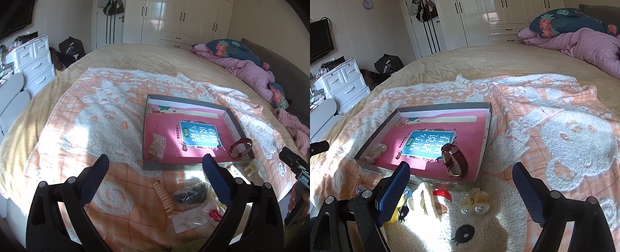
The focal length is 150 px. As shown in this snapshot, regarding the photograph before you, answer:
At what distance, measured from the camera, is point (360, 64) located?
163.8 cm

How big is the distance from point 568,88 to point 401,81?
90.3 centimetres

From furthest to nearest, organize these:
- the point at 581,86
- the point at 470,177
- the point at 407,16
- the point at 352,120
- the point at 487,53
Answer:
1. the point at 407,16
2. the point at 487,53
3. the point at 352,120
4. the point at 581,86
5. the point at 470,177

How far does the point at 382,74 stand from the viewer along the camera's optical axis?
1909 millimetres

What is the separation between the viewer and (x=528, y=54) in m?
0.890

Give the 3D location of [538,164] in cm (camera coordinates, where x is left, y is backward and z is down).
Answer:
(-12.6, -22.4, 6.5)

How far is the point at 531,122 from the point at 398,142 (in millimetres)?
339

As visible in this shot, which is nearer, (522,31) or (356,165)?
(356,165)

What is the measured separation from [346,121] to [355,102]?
1034 mm

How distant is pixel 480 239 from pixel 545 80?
0.543 m

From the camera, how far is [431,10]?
7.854 feet

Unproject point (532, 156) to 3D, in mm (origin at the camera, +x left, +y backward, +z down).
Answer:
(-123, -241, 55)

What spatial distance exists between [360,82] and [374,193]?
1.879 metres

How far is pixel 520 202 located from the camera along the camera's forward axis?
0.182m

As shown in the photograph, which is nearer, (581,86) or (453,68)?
(581,86)

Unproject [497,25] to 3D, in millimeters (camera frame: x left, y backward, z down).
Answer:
(-573, -2095, -1743)

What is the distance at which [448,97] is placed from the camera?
507mm

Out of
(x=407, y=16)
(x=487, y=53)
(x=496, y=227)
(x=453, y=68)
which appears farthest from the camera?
(x=407, y=16)

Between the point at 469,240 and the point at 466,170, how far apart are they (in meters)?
0.110

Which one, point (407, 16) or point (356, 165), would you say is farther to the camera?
point (407, 16)

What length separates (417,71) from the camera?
38.51 inches

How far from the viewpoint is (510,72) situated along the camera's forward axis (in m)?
0.600

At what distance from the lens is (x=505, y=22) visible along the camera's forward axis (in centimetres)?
202.4
